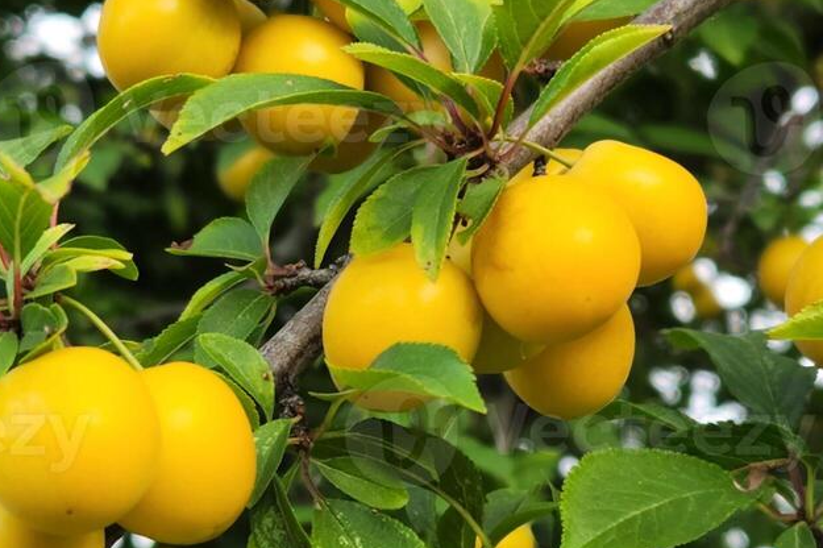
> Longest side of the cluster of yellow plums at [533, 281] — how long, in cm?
7.1 centimetres end to end.
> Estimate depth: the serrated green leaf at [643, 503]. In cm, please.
Roughly 43.5 centimetres.
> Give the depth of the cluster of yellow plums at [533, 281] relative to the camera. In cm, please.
Roughly 39.2 centimetres.
